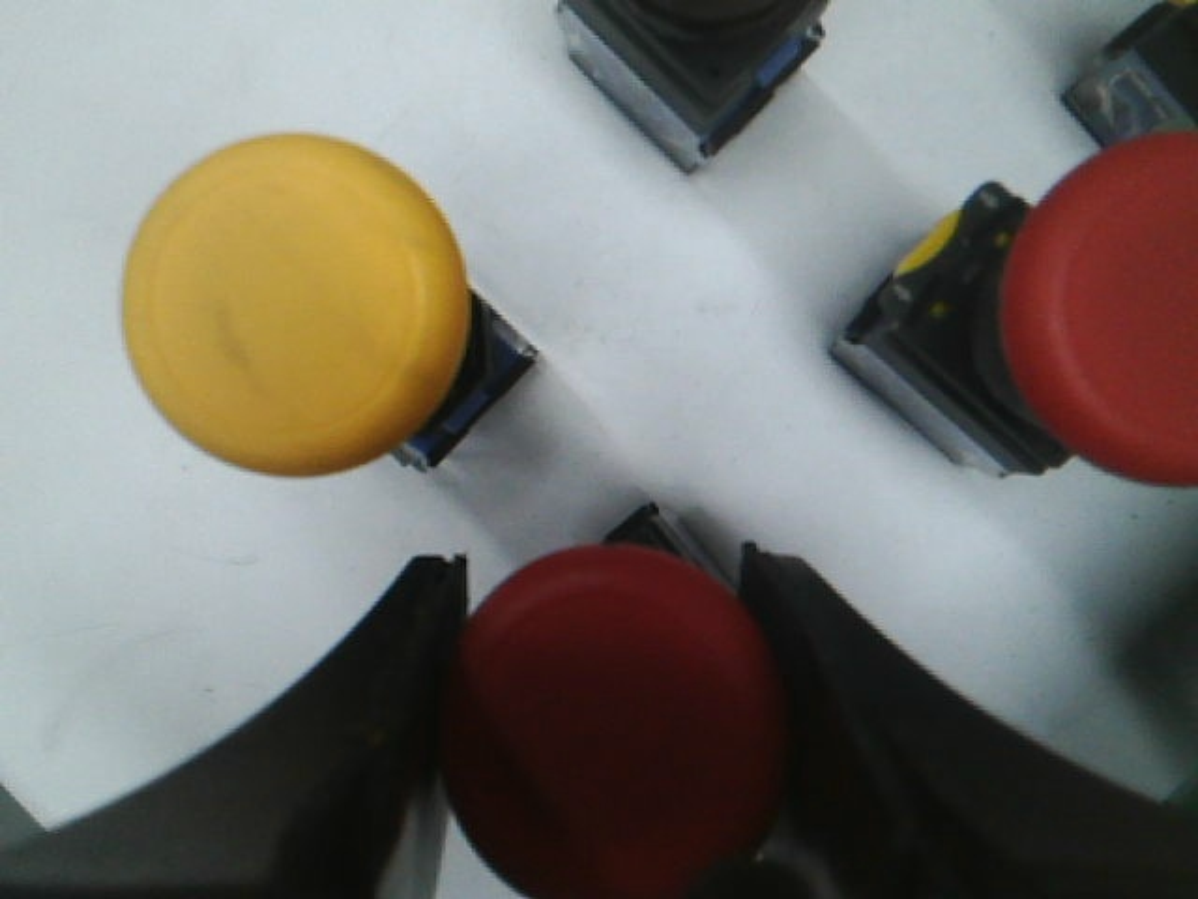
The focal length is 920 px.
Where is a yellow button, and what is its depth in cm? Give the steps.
Location: (296, 294)
Edges: (124, 304), (468, 304)
Apparent size = 468 - 124 = 344 px
Physical size ≈ 3.8 cm
Depth = focal length * physical size / apparent size = 920 * 3.8 / 344 = 10.2 cm
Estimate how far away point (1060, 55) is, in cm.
17.5
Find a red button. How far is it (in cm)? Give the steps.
Location: (1099, 281)
Edges: (1099, 154), (1099, 463)
Apparent size = 463 - 154 = 309 px
Physical size ≈ 3.4 cm
Depth = focal length * physical size / apparent size = 920 * 3.4 / 309 = 10.1 cm
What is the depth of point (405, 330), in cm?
10.2
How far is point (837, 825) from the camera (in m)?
0.08
